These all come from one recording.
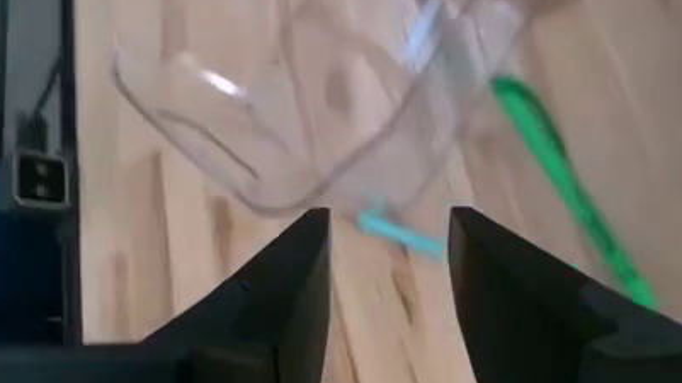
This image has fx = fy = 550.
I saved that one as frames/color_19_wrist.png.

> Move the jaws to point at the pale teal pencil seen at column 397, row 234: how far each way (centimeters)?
right by 1.9 and down by 10.5
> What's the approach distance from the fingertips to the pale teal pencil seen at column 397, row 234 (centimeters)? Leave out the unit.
17.6
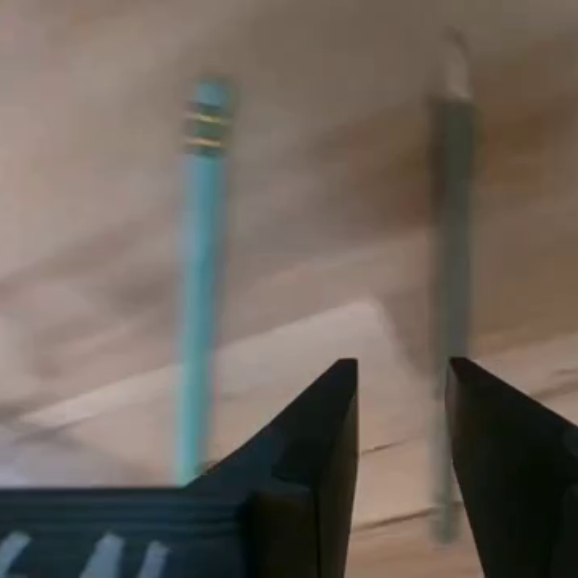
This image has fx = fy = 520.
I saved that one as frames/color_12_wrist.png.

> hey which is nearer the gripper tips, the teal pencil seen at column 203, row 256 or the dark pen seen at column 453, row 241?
dark pen
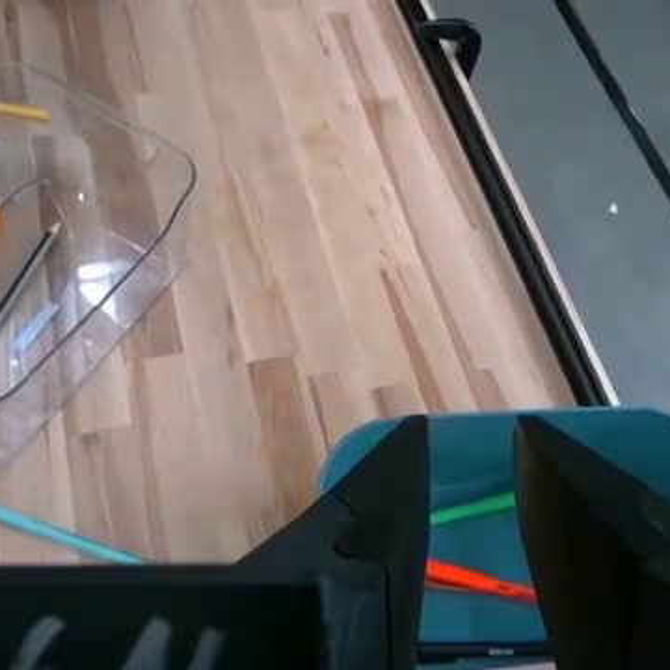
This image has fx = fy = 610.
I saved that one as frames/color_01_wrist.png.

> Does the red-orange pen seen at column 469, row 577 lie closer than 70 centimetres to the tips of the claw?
yes
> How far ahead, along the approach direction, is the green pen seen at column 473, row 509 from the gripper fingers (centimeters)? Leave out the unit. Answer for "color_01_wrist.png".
30.2
